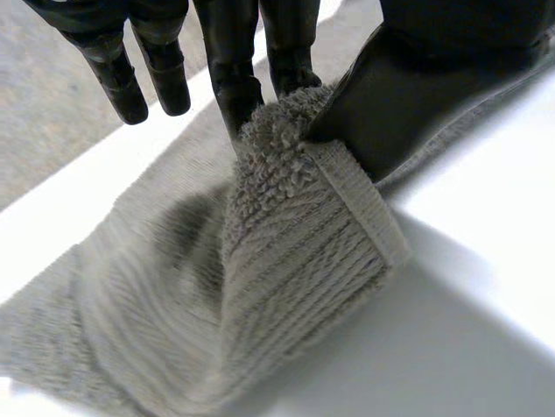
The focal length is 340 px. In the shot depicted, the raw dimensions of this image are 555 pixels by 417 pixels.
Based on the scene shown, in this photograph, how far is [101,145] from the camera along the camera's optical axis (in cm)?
63.9

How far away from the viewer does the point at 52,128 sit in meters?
0.624

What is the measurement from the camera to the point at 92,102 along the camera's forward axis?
0.637 meters

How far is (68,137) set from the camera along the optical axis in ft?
2.100

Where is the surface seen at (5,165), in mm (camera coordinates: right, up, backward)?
(-487, 78, -612)

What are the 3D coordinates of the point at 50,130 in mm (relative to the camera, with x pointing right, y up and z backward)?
(-414, 143, -623)

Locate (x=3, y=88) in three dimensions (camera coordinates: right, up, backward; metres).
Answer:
(-0.459, 0.202, -0.573)

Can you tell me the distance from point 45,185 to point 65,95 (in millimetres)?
166

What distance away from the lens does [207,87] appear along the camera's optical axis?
621mm

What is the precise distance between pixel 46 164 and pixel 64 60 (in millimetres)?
190

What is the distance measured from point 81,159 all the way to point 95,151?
3.0cm

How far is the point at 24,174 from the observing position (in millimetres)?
631

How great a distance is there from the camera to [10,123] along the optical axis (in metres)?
0.595

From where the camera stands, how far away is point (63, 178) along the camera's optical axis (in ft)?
1.967

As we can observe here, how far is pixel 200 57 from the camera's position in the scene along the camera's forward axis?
69.2 cm
